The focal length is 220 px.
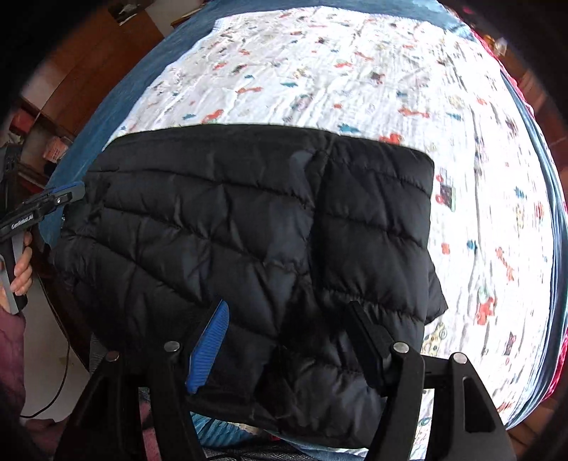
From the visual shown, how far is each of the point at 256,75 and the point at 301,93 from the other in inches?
4.78

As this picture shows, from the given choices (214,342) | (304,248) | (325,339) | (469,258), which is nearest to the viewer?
(214,342)

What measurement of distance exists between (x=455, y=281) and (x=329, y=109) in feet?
0.936

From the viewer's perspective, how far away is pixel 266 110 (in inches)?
11.81

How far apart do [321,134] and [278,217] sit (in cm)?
8.5

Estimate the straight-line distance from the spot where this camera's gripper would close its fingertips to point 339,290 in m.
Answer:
0.034

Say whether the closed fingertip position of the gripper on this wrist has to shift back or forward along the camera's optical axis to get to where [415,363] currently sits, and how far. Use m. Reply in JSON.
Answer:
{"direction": "back", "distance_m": 0.071}

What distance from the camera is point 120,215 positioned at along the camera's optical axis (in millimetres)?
174

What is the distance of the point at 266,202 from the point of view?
0.150 meters

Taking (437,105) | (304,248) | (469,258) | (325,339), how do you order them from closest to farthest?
(325,339)
(304,248)
(469,258)
(437,105)

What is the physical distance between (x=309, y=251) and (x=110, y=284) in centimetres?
17.8

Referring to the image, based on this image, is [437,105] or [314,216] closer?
[314,216]

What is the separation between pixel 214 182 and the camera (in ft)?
0.526

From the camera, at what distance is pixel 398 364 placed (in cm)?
6.3

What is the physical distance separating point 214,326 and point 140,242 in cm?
12.1

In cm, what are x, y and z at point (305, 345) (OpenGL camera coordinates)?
(1.3, -6.2, -12.3)

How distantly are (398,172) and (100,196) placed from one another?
12.73 inches

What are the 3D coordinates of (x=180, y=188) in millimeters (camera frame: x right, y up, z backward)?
(-87, 47, -163)

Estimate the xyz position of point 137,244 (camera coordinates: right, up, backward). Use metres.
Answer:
(-0.127, 0.000, -0.158)

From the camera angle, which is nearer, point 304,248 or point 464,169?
point 304,248

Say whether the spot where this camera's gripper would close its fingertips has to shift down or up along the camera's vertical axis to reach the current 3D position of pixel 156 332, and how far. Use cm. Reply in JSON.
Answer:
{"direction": "down", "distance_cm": 2.9}

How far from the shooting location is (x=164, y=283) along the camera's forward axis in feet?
0.475

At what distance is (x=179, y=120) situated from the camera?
13.14 inches

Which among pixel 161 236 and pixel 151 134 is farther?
pixel 151 134

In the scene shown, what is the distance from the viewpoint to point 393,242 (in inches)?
5.14

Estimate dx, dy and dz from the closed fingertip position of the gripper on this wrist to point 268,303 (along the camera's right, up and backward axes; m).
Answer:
(-0.011, -0.001, -0.004)

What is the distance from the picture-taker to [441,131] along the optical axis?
223 mm
